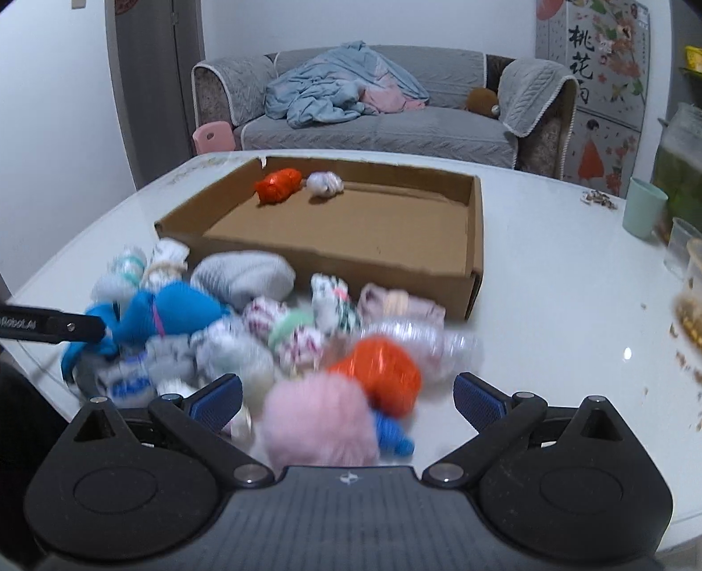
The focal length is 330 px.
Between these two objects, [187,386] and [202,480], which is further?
[187,386]

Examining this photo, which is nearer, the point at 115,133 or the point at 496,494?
the point at 496,494

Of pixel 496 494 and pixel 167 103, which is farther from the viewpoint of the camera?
pixel 167 103

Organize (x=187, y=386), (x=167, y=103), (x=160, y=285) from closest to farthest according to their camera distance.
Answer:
(x=187, y=386) → (x=160, y=285) → (x=167, y=103)

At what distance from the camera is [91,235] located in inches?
15.71

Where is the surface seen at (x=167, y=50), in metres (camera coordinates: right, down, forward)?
(-1.175, -1.546, 1.477)

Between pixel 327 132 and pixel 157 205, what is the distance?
909 millimetres

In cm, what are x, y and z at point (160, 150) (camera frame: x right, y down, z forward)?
(-134.1, -97.1, 190.9)

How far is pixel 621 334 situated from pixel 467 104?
1.57 m

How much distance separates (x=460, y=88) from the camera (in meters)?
1.41

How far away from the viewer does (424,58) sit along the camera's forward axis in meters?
1.40

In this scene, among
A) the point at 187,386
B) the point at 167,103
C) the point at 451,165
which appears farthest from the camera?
the point at 167,103

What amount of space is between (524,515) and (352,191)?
42.1cm

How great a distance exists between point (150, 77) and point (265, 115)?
1.10 meters

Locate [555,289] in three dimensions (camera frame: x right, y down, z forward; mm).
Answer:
(195, 2, 270)

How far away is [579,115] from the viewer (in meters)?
1.06

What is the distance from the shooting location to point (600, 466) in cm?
4.5

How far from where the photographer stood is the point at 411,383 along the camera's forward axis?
0.16 metres

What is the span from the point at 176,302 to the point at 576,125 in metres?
1.62

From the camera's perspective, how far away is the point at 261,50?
1.58 m

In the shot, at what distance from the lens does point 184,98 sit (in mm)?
1750

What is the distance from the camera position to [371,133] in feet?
3.87

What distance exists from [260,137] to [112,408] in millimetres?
1398
